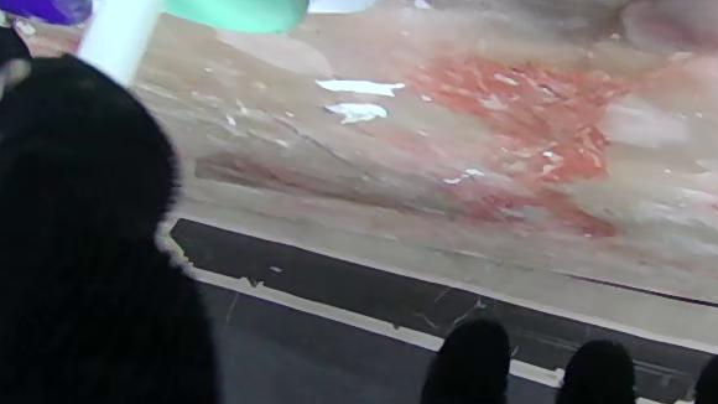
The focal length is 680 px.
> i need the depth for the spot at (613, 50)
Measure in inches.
6.8 in.
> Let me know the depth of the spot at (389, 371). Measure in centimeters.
61.2 cm.
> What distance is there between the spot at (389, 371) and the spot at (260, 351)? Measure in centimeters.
14.4 cm.
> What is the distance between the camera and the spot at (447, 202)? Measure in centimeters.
41.8 cm.
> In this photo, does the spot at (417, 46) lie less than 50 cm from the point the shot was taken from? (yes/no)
Yes.
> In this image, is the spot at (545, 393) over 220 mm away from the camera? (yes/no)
Yes.
